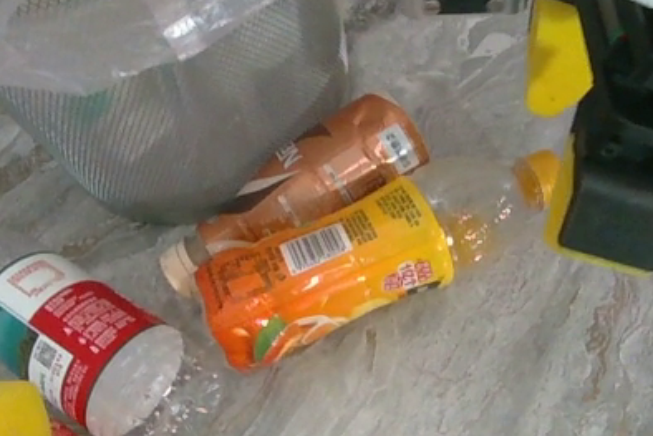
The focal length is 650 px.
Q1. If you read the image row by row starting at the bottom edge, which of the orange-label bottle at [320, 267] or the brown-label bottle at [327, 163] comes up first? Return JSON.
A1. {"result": "the orange-label bottle"}

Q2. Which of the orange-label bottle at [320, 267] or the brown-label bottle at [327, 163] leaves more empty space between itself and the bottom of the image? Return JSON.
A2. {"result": "the brown-label bottle"}

